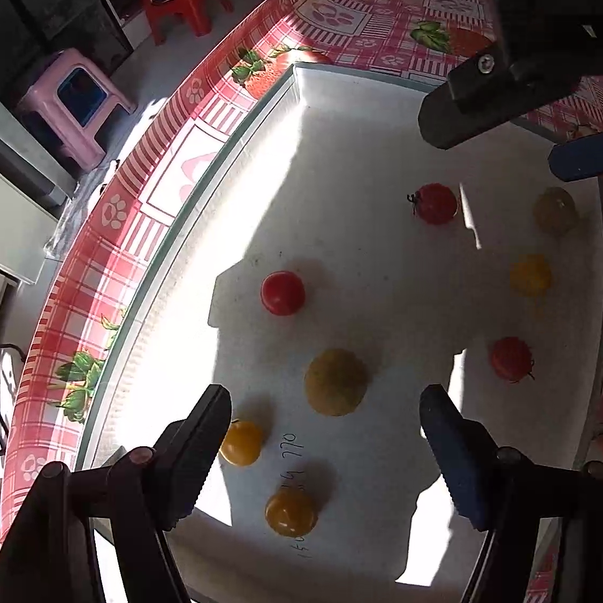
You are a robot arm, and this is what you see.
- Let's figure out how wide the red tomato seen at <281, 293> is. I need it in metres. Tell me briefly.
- Roughly 0.02 m.
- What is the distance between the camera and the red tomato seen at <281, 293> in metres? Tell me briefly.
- Roughly 0.14 m from the viewpoint.
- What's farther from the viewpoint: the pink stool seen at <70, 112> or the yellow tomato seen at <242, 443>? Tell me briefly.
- My answer is the pink stool.
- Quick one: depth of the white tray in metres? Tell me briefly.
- Somewhere near 0.18 m.
